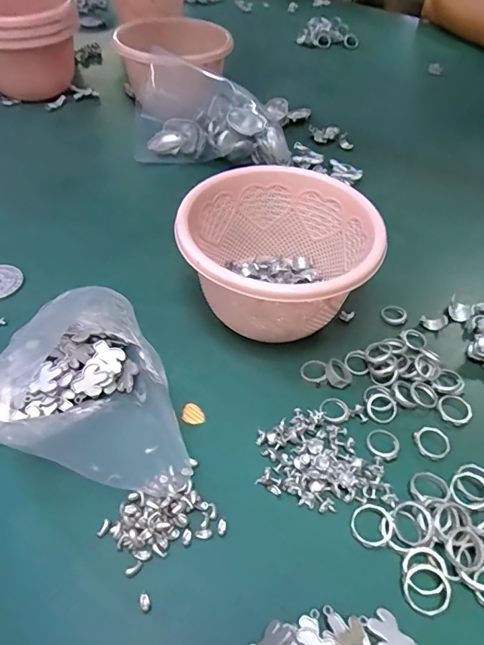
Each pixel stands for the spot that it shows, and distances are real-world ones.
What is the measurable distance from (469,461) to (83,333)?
28.8 cm

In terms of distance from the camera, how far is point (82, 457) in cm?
29.8

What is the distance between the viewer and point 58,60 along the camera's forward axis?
635mm

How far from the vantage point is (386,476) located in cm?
29.9

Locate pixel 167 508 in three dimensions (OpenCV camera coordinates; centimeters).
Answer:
(-4.5, 11.3, 27.8)

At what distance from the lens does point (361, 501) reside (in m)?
0.29

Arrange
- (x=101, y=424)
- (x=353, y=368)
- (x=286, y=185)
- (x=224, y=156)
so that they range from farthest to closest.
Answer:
(x=224, y=156)
(x=286, y=185)
(x=353, y=368)
(x=101, y=424)

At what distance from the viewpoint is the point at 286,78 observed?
0.72 metres

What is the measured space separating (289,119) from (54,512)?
0.55 metres

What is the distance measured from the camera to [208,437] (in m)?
0.32

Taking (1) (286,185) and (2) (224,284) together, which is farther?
(1) (286,185)

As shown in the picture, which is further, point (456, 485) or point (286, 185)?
point (286, 185)

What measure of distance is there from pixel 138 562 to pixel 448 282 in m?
0.36

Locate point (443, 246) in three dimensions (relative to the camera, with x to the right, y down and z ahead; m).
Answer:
(0.208, -0.079, 0.476)

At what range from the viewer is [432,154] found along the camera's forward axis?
59.7 cm

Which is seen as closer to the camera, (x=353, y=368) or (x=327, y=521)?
(x=327, y=521)

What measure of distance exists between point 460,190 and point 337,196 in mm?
250

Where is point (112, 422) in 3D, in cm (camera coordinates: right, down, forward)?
(-9.0, 7.0, 32.0)

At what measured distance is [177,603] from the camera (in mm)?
251

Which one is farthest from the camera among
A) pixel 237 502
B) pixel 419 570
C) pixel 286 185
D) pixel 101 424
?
pixel 286 185

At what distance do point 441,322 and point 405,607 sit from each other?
0.728 ft

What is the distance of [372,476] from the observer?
0.972ft

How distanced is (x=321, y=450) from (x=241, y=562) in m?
0.09
